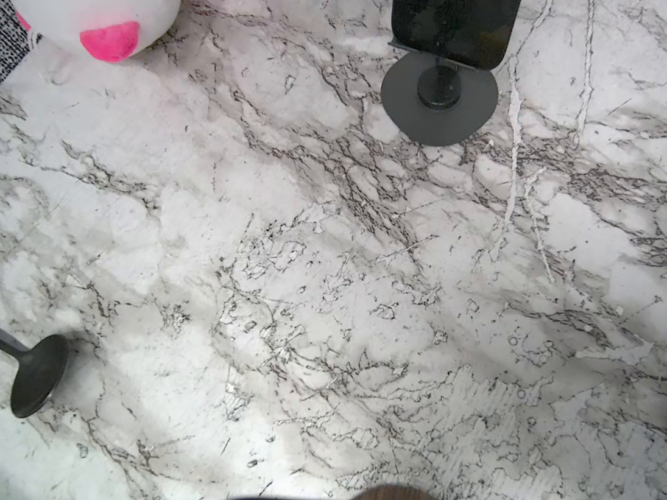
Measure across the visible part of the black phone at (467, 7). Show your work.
True span: about 7.1 cm
Edge pixels: (393, 3), (517, 11)
Span in pixels = sqrt((517 - 393)^2 + (11 - 3)^2) = 124 px
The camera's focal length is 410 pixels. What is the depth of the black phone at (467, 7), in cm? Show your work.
Depth = focal length * true span / span in pixels = 410 * 7.1 / 124 = 23.5 cm
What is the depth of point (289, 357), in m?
0.264
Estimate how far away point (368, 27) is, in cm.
32.6
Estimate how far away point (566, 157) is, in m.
0.289
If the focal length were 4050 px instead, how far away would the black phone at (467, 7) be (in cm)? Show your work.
Depth = focal length * true span / span in pixels = 4050 * 7.1 / 124 = 231.9 cm
